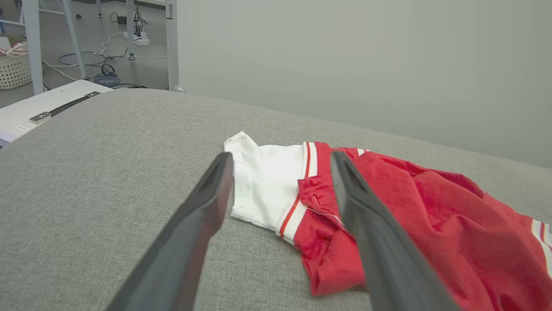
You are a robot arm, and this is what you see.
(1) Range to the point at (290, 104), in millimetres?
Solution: 687mm
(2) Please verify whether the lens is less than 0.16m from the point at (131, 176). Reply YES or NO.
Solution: NO
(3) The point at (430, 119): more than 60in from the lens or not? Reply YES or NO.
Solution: NO
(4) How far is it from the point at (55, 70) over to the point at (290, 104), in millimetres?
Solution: 1240mm
